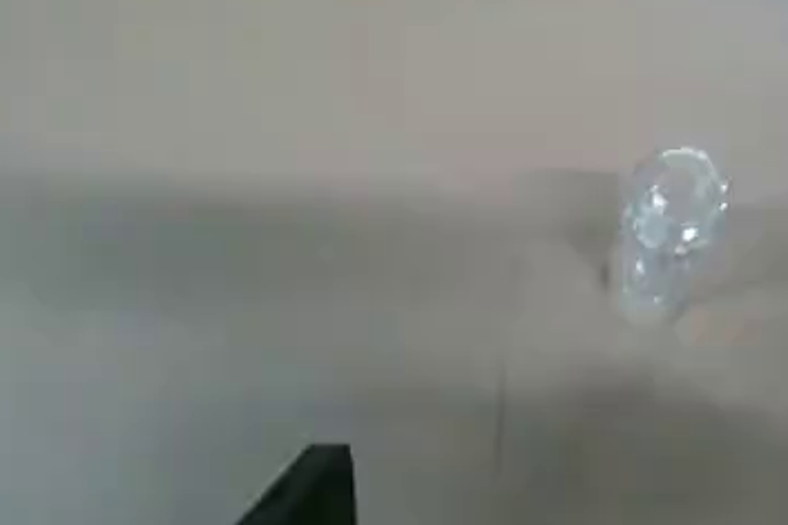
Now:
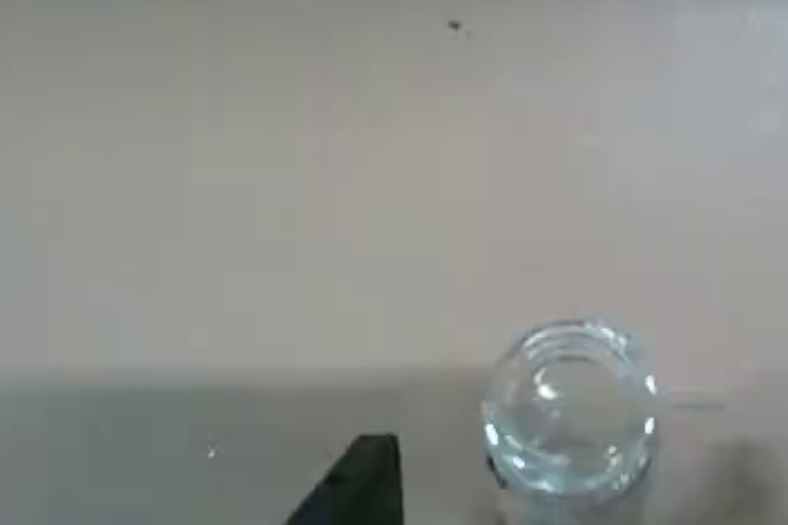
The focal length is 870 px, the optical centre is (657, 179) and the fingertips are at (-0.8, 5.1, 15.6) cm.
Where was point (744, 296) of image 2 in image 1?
[782, 141]
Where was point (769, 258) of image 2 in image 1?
out of view
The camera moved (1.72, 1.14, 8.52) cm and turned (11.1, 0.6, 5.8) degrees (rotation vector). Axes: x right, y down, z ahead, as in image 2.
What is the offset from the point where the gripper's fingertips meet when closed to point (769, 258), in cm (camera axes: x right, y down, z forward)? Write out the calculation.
Same point in image 1: out of view, so can't triangulate
Depth by eye ≈ 21.4 cm
Right of the camera = (x - centre x) × depth / focal length = (769 - 657) × 21.4 / 870 = 2.8 cm
Down from the camera = (y - centre y) × depth / focal length = (258 - 179) × 21.4 / 870 = 1.9 cm
Offset = (right, down, depth) - fingertips = (2.8, 1.9, 21.4) - (-0.8, 5.1, 15.6) = (3.6, -3.2, 5.8) cm
Between the fingers? no
